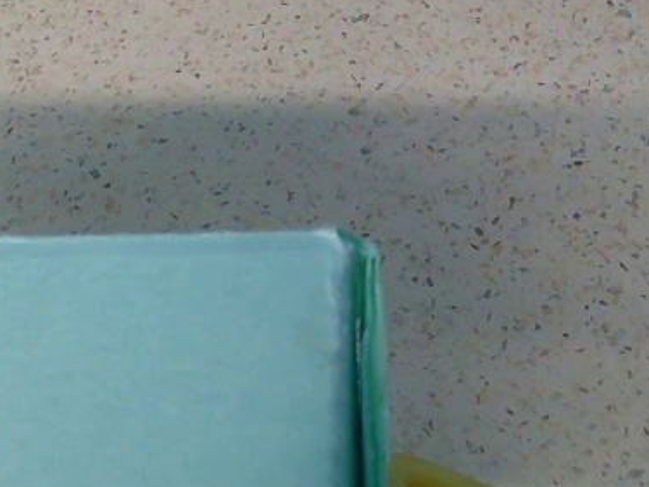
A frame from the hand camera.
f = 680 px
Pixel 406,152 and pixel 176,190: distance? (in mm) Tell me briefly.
It's about 85 millimetres.

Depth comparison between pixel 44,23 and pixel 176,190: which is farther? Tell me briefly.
Pixel 44,23 sits farther back.

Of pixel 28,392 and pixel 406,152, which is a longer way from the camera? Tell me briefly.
Pixel 406,152.

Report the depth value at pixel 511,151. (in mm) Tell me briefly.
238 millimetres or so.

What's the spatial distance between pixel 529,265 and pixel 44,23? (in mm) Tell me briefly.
Approximately 225 millimetres.

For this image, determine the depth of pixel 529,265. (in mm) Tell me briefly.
It's 221 millimetres away.

